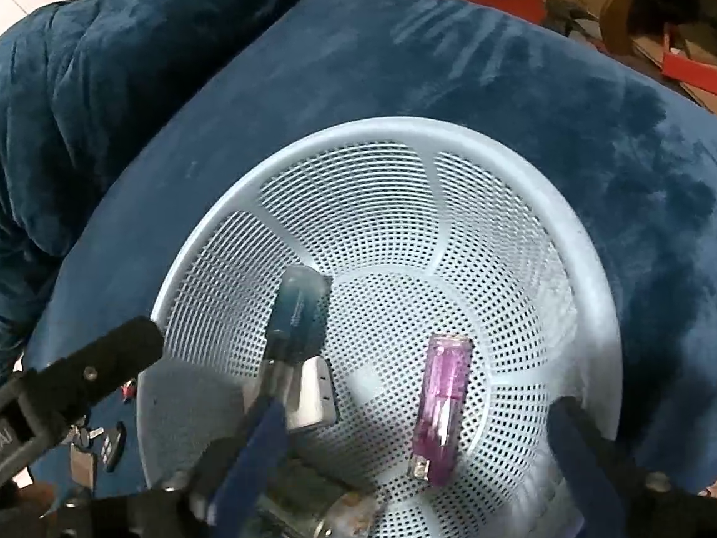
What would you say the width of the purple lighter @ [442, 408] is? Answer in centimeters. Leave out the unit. 2.3
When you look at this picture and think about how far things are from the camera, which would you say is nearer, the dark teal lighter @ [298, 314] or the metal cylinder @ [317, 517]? metal cylinder
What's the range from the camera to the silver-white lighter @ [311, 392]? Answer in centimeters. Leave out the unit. 21.3
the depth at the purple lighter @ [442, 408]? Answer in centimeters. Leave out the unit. 19.0
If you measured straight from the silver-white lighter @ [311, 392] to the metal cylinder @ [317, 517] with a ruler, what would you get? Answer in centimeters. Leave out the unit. 7.5
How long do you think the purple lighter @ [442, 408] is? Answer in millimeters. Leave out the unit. 77
